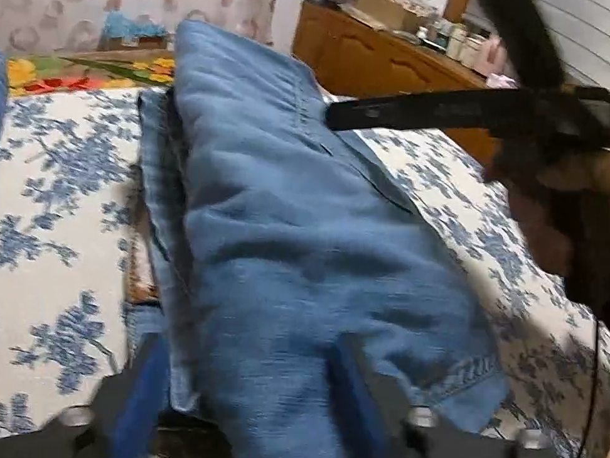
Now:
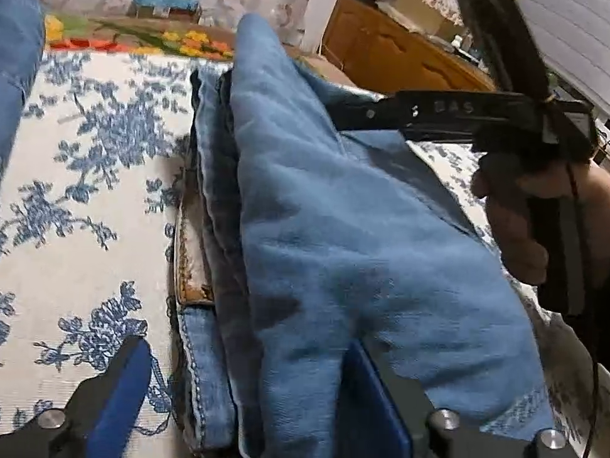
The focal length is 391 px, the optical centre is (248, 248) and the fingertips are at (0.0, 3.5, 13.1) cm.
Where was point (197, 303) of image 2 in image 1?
[145, 301]
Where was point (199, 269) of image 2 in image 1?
[146, 272]
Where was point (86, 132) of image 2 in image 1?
[50, 168]
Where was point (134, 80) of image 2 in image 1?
[92, 115]
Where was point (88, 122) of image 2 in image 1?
[50, 158]
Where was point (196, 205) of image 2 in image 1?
[144, 218]
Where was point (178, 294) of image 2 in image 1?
[129, 296]
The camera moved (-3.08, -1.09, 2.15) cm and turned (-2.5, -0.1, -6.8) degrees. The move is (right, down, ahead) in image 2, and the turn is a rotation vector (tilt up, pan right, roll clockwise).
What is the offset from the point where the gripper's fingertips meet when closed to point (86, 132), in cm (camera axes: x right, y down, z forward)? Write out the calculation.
Same point in image 1: (50, 168)
Lens distortion: too large to triangulate
Depth ≈ 22.8 cm
Right of the camera ≈ -10.4 cm
Down from the camera ≈ -7.4 cm
Offset = (right, down, depth) - fingertips = (-10.4, -7.4, 22.8) - (0.0, 3.5, 13.1) = (-10.4, -10.9, 9.7) cm
Between the fingers? no
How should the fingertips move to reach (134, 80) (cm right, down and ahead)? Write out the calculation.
Same point in image 1: (92, 115)
Lens distortion: too large to triangulate
Depth ≈ 29.0 cm
Right of the camera ≈ -9.4 cm
Down from the camera ≈ -13.8 cm
Offset = (right, down, depth) - fingertips = (-9.4, -13.8, 29.0) - (0.0, 3.5, 13.1) = (-9.4, -17.3, 15.9) cm
Between the fingers? no
